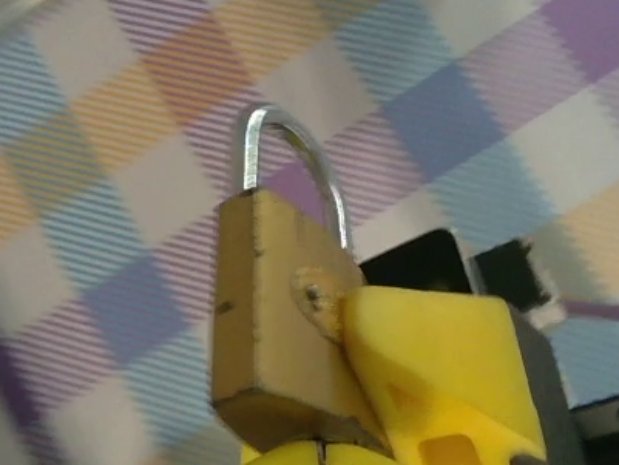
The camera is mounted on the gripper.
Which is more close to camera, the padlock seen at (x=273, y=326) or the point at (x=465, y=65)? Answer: The padlock seen at (x=273, y=326)
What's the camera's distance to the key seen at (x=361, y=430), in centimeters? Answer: Roughly 9.6 centimeters
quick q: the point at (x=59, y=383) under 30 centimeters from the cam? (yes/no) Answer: No
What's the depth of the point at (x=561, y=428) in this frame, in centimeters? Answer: Roughly 11.1 centimeters
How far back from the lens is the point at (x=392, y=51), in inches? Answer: Roughly 23.0 inches
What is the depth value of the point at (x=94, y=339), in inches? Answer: Roughly 23.8 inches
